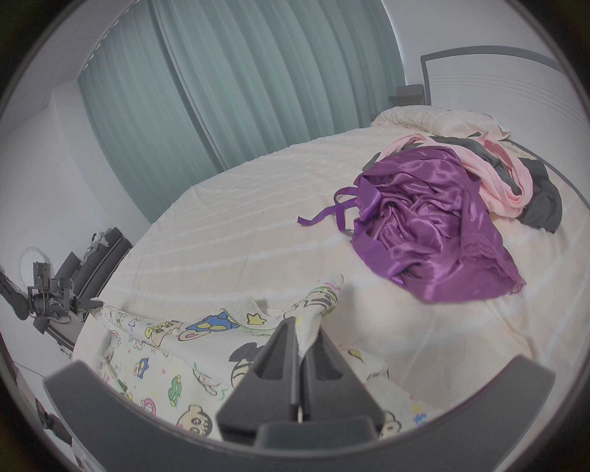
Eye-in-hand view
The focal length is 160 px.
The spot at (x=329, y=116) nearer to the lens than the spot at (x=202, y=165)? yep
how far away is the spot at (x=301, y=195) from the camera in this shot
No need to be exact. 38 centimeters
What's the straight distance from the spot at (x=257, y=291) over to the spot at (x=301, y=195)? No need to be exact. 25 centimeters
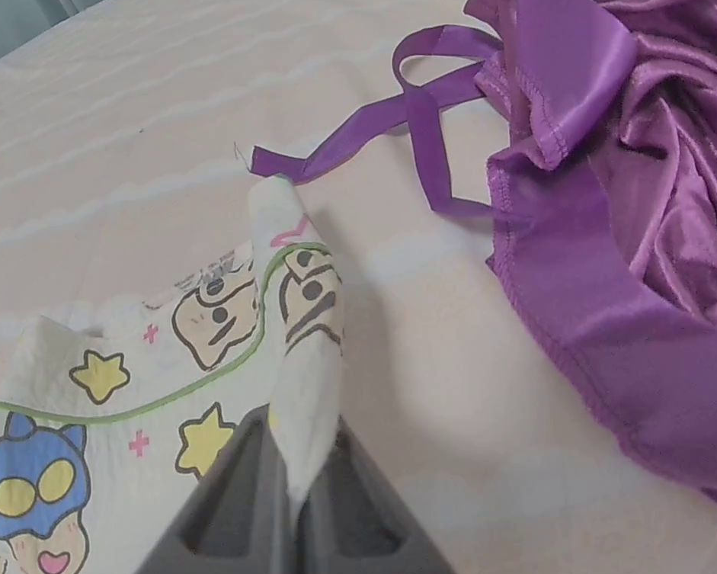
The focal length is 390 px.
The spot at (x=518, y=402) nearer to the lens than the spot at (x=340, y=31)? yep
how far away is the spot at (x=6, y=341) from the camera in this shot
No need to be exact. 15 centimeters
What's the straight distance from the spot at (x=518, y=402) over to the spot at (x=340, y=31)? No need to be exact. 25 centimeters
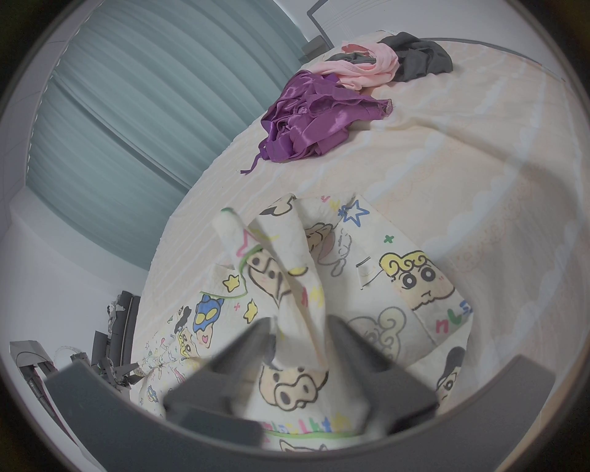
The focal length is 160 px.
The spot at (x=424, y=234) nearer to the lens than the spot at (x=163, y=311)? yep
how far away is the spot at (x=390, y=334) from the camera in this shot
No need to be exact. 7 centimeters
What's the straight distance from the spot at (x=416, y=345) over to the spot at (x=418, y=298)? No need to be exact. 3 centimeters
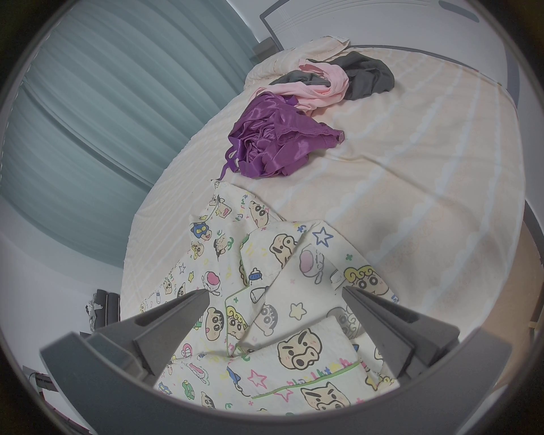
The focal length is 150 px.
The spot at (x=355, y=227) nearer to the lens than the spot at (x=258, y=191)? yep
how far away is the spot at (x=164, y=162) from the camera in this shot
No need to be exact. 118 centimeters
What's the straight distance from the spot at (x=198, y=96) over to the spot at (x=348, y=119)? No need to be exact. 139 centimeters
